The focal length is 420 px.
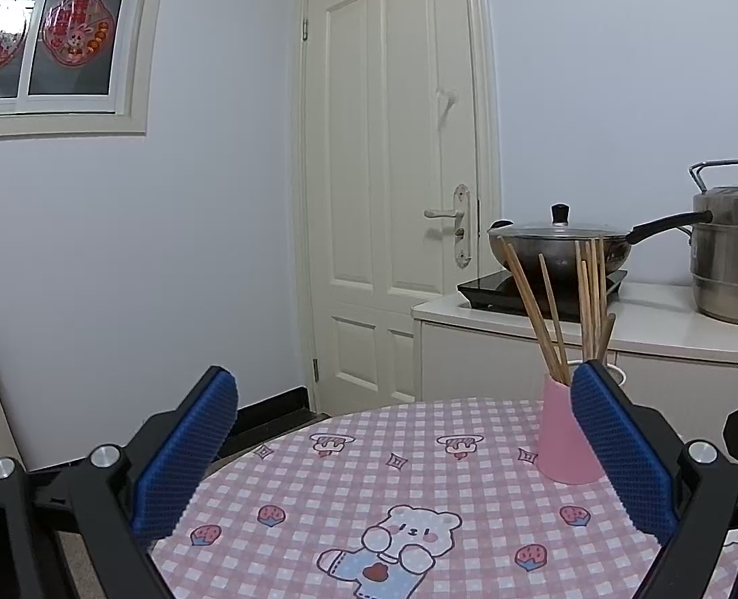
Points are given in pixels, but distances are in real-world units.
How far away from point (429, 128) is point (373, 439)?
1082 millimetres

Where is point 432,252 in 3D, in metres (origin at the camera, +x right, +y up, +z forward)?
(0.206, 0.154, 1.365)

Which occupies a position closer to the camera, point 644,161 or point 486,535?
point 486,535

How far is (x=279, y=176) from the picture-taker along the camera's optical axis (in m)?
1.76

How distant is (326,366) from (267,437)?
420mm

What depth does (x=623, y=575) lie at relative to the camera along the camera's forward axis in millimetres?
227

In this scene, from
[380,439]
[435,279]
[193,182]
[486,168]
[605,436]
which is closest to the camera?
[605,436]

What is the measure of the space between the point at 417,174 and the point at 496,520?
3.895ft

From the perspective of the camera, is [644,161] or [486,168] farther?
[486,168]

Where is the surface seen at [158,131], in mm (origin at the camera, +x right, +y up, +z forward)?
(-805, 598, 1352)

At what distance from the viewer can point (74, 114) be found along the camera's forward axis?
115.3cm

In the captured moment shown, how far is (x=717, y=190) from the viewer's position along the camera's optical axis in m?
0.55

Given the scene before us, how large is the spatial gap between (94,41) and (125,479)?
1.78 metres

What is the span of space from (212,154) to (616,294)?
4.872ft

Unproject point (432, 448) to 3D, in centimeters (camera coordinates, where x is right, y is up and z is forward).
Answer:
(7.0, -17.3, 46.3)

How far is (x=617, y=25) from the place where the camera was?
0.79m

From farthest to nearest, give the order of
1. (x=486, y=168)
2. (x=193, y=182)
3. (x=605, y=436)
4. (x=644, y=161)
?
(x=193, y=182) → (x=486, y=168) → (x=644, y=161) → (x=605, y=436)

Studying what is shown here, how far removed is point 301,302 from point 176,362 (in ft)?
2.04

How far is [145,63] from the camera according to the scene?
4.097 ft

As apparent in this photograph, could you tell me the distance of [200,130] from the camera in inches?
57.97

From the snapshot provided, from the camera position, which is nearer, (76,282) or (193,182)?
(76,282)

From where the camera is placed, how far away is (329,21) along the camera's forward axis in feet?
4.88

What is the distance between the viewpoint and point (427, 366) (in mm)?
821
